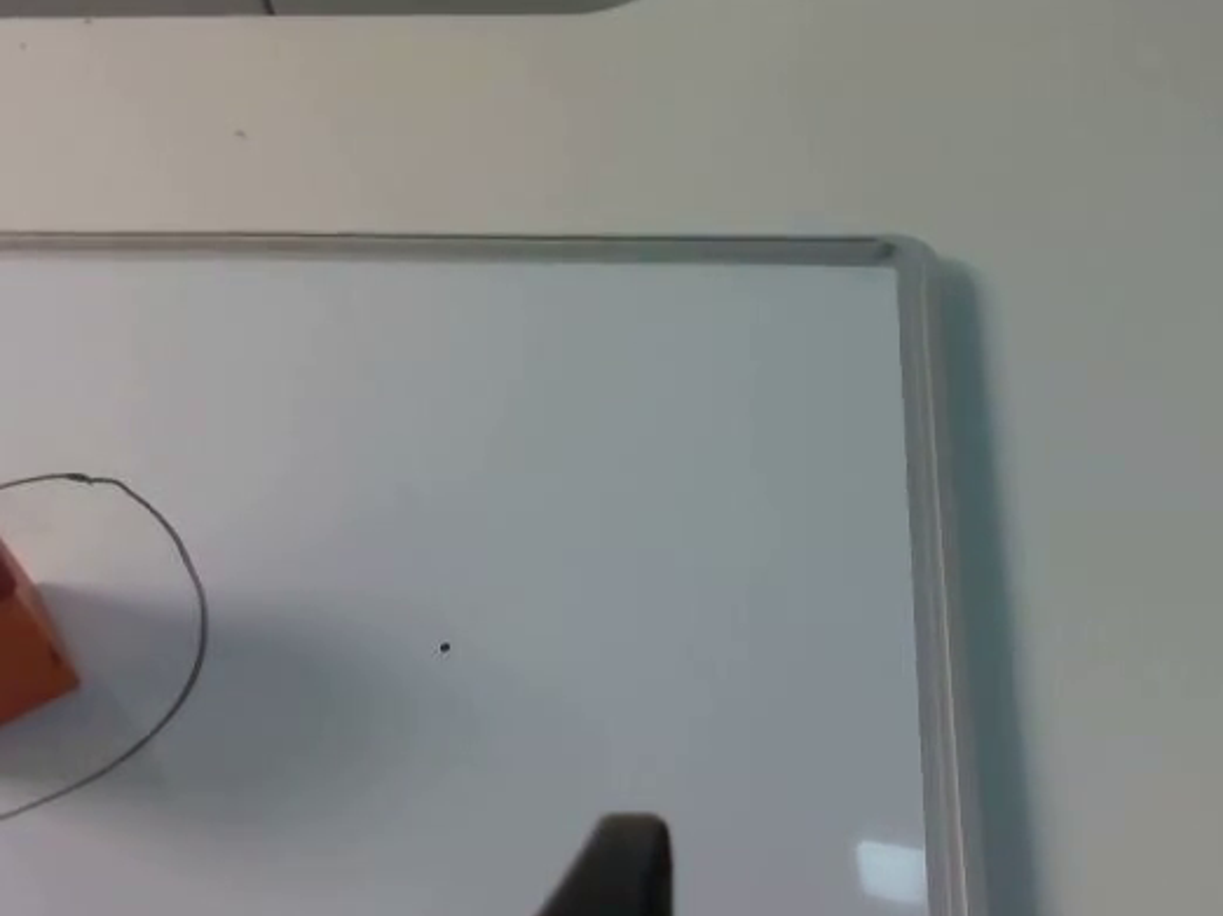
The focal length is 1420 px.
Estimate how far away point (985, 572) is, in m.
0.47
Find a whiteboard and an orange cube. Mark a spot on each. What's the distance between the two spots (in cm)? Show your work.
Whiteboard: at (565, 532), depth ≈ 48.2 cm
Orange cube: at (38, 673), depth ≈ 43.6 cm
Difference across the image ≈ 15.9 cm
Depth difference = 48.2 − 43.6 = 4.6 cm
Straight-line distance = √(difference across the image² + depth difference²) = √(15.9² + 4.6²) = 16.6 cm
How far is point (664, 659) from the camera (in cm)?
44.7
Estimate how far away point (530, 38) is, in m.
0.70
